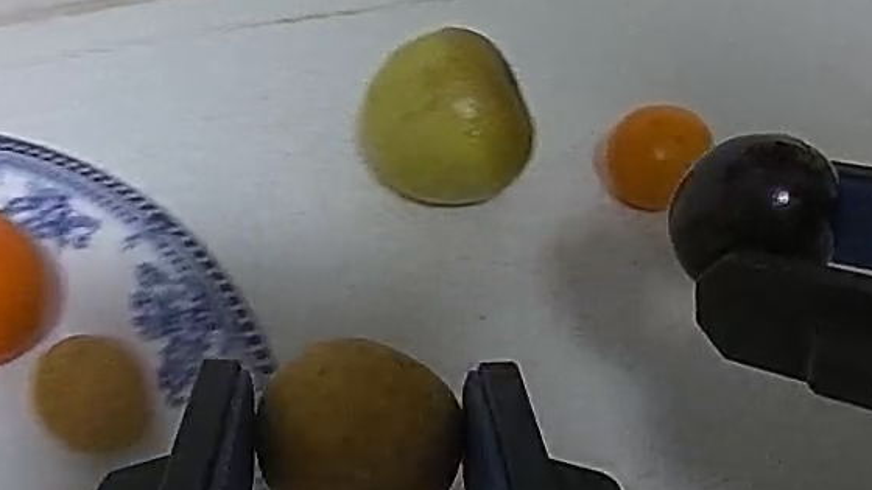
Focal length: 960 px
If the photo were rotated a quarter turn counterclockwise, would the plum end up nearer the top or bottom?
=> Top
A lid slides in horizontally and hides the green apple-like fruit located at <447, 117> only after hiding the plum. From which side of the image does it enter: left or right?
=> Right
In pixel coordinates, is x of the small brownish fruit located at <92, 391> minus x of the brownish-yellow round fruit located at <362, 441> negative or positive?
=> Negative
On a crowded shelf, which would be easier to squeeze into a gap, the small brownish fruit located at <92, 391> or the green apple-like fruit located at <447, 117>?
=> The small brownish fruit
Suppose someone insists the brownish-yellow round fruit located at <362, 441> is not closer to the camera than the green apple-like fruit located at <447, 117>. Are they right or wrong?
=> Wrong
A case fits the green apple-like fruit located at <447, 117> snugly. Would there be room to spare if the small brownish fruit located at <92, 391> were put in it instead?
=> Yes
